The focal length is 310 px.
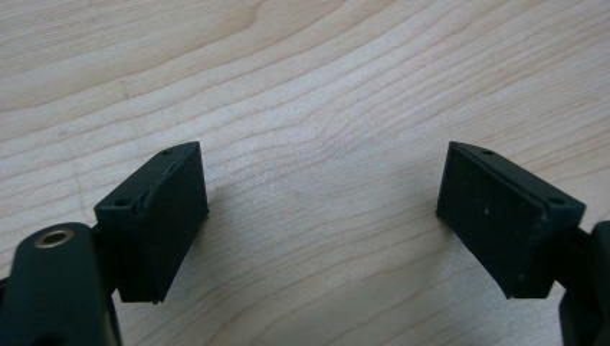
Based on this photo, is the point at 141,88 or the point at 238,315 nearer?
the point at 238,315

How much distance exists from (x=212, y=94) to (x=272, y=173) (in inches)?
1.59

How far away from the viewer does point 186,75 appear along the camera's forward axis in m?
0.121

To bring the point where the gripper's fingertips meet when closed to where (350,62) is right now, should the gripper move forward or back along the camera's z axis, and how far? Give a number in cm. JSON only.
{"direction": "forward", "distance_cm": 2.0}

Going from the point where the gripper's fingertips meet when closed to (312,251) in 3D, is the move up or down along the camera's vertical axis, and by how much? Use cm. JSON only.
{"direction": "down", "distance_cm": 2.9}

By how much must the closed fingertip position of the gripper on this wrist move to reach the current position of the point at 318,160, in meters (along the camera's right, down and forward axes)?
(0.000, 0.000, 0.001)

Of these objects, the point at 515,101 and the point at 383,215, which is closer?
the point at 383,215

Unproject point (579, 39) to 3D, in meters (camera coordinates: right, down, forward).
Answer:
(0.122, -0.059, 0.138)

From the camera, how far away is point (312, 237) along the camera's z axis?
0.098 metres

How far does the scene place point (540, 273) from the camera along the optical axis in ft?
0.219

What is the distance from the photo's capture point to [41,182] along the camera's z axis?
0.101 meters

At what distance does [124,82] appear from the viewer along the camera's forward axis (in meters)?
0.118

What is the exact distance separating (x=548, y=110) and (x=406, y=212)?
7.5cm

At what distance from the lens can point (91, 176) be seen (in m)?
0.103

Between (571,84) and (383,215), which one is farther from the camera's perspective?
(571,84)

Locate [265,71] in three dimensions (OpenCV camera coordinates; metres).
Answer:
(-0.016, -0.040, 0.124)

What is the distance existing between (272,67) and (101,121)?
66 mm

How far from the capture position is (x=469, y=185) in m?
0.081

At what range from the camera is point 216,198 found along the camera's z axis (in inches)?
4.01

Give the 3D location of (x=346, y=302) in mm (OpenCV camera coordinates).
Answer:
(12, 37, 91)

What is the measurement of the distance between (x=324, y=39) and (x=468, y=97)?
0.206 feet

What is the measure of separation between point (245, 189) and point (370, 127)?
50 millimetres

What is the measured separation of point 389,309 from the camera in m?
0.090

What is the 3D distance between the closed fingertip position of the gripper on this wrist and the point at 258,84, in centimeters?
4.0

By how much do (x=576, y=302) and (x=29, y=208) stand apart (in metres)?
0.145
